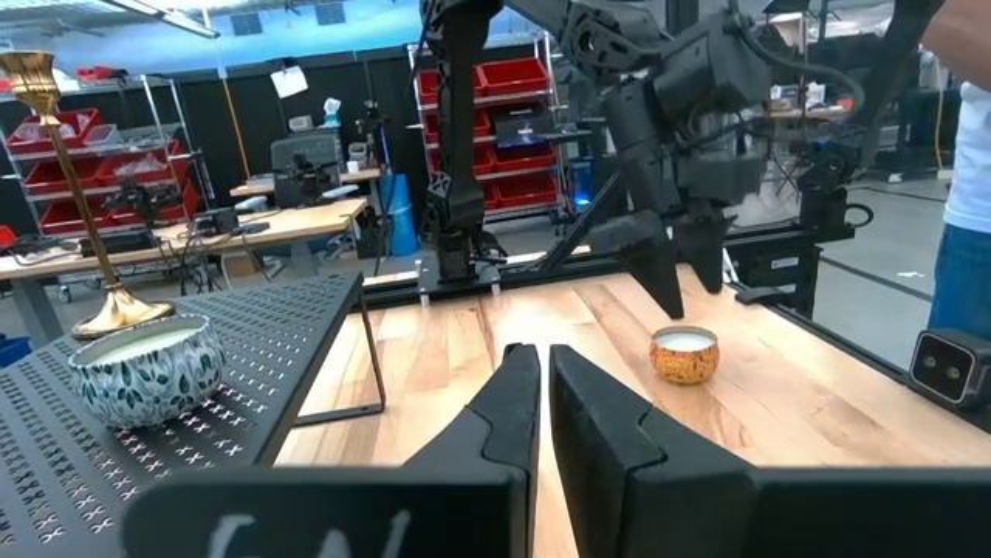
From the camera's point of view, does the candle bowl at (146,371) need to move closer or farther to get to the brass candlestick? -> farther
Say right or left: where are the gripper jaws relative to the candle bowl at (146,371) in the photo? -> right
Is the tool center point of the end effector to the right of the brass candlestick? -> yes
